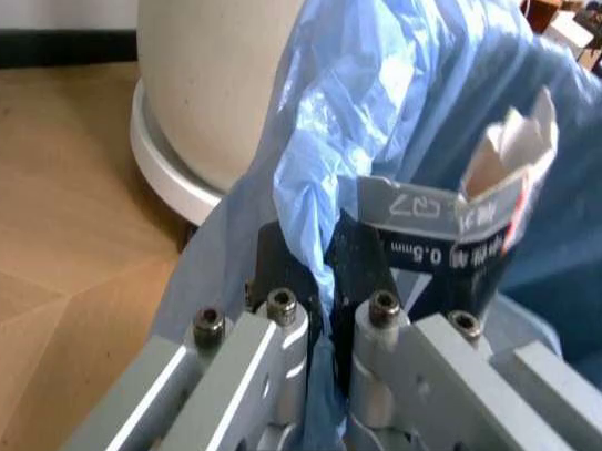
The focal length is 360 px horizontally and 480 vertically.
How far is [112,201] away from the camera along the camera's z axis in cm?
61.0

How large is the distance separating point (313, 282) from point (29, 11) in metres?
0.830

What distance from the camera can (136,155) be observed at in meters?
0.593

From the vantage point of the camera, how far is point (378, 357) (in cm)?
8.6

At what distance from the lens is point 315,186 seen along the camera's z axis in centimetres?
10.1

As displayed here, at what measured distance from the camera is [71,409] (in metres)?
0.423

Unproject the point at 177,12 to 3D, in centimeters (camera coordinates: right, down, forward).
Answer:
(-15.3, -19.9, 43.0)

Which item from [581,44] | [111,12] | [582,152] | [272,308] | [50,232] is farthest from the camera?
[581,44]

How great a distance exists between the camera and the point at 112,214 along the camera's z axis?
23.44 inches

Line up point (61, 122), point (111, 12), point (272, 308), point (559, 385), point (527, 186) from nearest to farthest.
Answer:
point (559, 385) < point (272, 308) < point (527, 186) < point (61, 122) < point (111, 12)

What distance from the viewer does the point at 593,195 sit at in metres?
0.202

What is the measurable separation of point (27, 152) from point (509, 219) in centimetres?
72.8

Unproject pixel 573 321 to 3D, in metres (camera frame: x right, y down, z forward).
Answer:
(0.162, 0.043, 0.221)

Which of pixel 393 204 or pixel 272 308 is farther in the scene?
pixel 393 204

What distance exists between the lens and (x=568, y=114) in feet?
0.630

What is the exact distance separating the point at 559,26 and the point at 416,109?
6.065 feet

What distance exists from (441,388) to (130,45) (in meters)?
0.927

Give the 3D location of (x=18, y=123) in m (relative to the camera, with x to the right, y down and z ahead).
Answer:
(-0.513, -0.139, 0.613)

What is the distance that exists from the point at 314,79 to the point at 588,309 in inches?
7.95

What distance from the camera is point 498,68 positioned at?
177mm

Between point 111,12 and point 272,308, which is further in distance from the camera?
point 111,12

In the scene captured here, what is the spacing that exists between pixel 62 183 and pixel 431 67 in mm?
639
